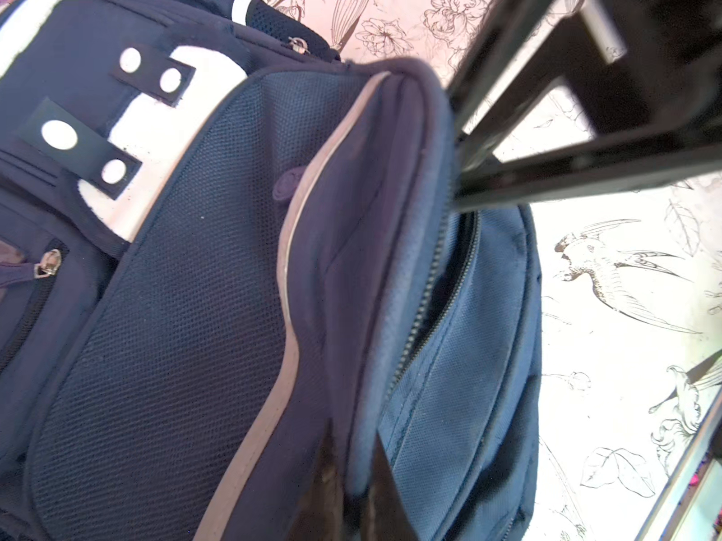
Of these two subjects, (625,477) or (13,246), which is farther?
(625,477)

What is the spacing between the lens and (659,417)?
0.279 metres

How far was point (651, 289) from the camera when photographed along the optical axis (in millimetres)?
309

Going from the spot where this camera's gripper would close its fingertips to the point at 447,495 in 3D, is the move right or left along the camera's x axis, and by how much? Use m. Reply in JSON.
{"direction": "right", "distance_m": 0.042}

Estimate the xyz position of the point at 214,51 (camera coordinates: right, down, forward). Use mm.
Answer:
(-88, -123, 176)

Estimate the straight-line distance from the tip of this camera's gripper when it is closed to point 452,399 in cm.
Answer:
6.9

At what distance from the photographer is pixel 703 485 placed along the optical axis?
0.888 ft

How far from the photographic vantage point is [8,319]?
0.155 meters

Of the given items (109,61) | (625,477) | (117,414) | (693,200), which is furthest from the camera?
(693,200)

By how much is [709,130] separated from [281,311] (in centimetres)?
13.2

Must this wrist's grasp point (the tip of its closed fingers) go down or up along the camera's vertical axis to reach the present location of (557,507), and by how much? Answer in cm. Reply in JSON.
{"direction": "down", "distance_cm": 12.5}

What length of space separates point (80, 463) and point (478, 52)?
202mm

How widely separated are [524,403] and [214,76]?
235 millimetres

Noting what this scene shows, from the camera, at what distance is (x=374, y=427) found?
0.075 meters

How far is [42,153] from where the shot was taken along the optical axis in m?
0.160

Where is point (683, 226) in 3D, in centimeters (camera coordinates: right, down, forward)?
(33.9, -4.3, 33.2)

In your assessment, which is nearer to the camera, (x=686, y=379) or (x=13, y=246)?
(x=13, y=246)

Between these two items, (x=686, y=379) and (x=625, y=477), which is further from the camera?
(x=686, y=379)

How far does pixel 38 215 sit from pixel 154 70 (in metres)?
0.102

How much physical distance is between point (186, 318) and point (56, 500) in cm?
8.5

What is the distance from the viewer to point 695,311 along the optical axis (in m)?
0.310

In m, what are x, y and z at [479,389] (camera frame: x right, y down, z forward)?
(0.055, 0.052, 0.144)

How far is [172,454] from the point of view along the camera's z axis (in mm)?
125

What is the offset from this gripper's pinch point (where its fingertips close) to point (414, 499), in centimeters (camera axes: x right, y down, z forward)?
(2.8, 4.5, 4.1)

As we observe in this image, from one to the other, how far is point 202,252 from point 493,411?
0.153m

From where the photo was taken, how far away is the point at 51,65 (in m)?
0.181

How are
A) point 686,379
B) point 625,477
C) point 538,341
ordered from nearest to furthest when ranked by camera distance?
1. point 538,341
2. point 625,477
3. point 686,379
